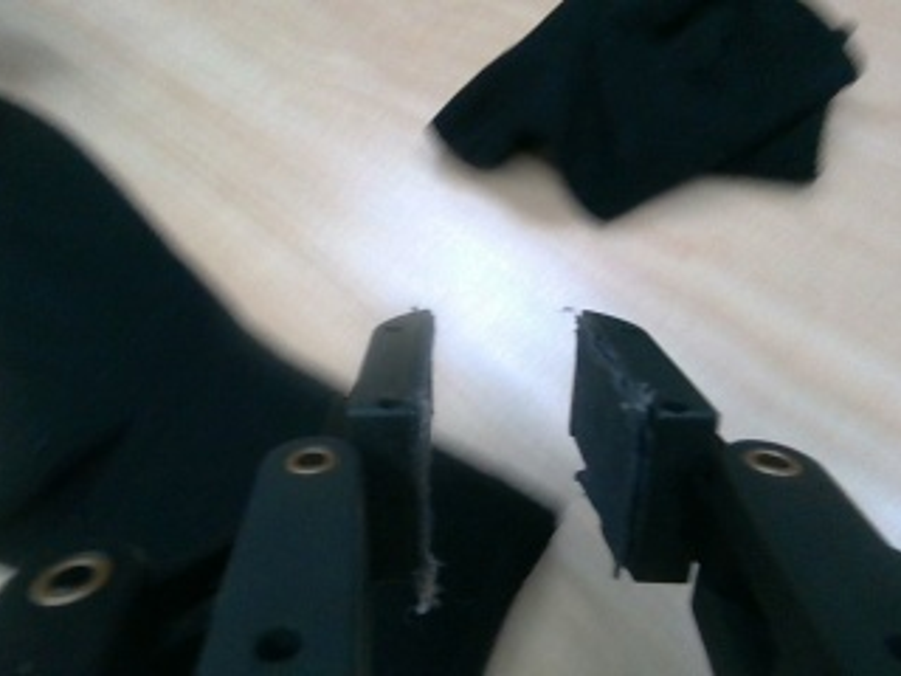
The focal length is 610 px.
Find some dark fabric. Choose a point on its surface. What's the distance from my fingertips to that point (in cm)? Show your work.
Where the fingertips would meet: pixel (492, 373), depth ≈ 11.2 cm
Dark fabric: pixel (657, 91), depth ≈ 17.6 cm
Forward = object depth - fingertip depth = 17.6 - 11.2 = 6.4 cm
Right of the fingertips ≈ 5.3 cm
Down from the fingertips ≈ -7.8 cm
Distance = sqrt(forward^2 + right^2 + down^2) = sqrt(6.4^2 + 5.3^2 + (-7.8)^2) = 11.4 cm
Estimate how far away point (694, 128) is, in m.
0.171
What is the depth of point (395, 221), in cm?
19.2
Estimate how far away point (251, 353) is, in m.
0.171
